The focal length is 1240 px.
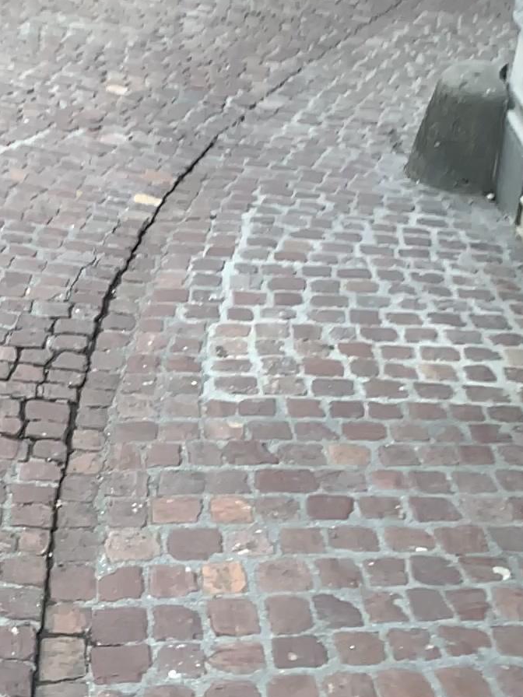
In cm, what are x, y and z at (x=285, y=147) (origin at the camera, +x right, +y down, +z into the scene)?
(9, -79, 488)

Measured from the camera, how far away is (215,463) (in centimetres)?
273

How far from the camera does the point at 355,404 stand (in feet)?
9.82

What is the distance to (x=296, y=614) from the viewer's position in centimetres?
228

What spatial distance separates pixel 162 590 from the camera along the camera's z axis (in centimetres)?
232

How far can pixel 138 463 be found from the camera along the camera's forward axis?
107 inches

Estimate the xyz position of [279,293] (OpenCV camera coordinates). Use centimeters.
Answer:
(5, -16, 359)

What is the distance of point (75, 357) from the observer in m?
3.15

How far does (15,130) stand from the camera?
15.4ft

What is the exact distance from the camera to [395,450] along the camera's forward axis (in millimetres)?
2807

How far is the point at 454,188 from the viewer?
448 centimetres
